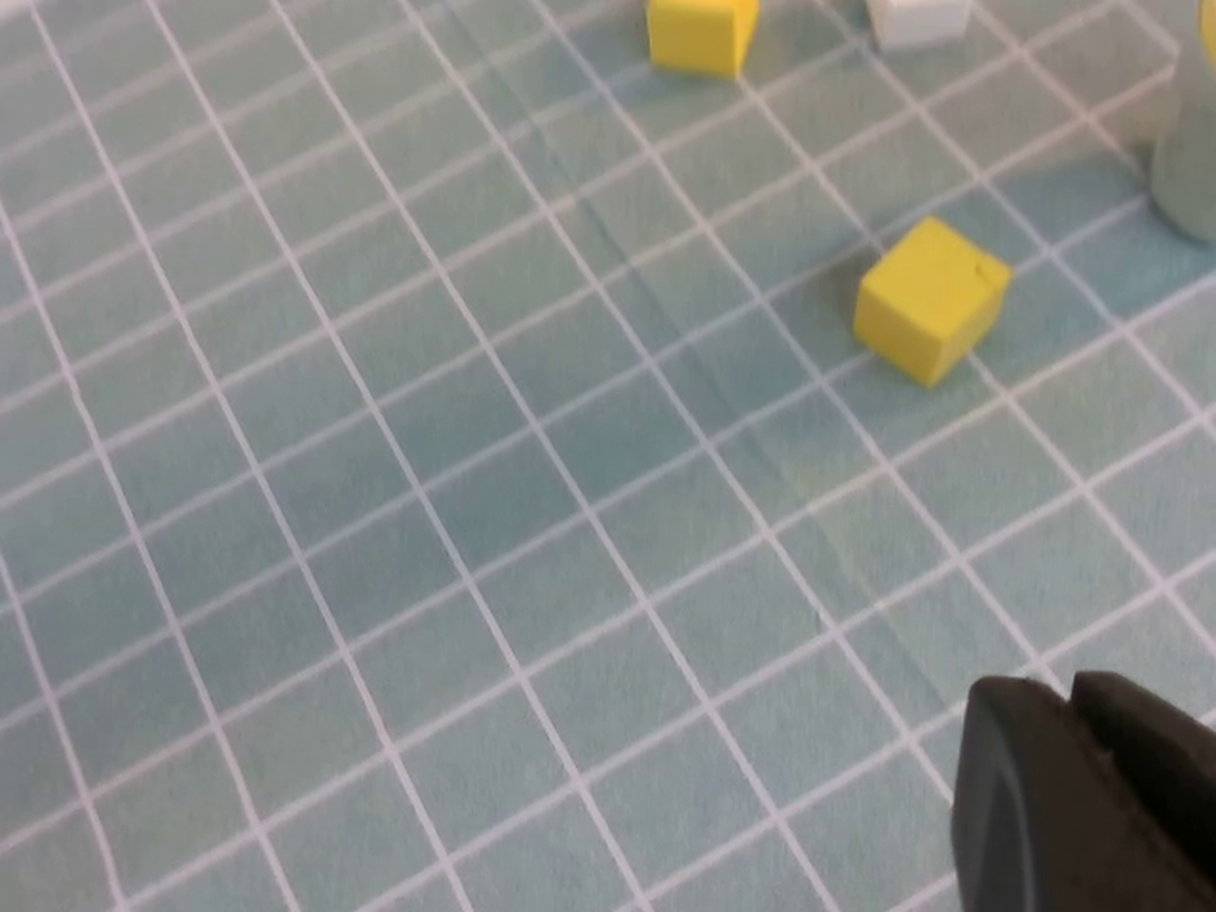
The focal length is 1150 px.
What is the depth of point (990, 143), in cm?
44.8
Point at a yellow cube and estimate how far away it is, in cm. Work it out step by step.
Pixel: (931, 299)
Edge pixels: (887, 359), (970, 241)
Size in the image = sqrt((970 - 887)^2 + (359 - 241)^2) = 144 px
True size: about 4.8 cm
Distance from the camera = focal length * true size / size in the image = 1150 * 4.8 / 144 = 38.3 cm
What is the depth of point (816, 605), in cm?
38.2
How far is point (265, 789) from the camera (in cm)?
38.1
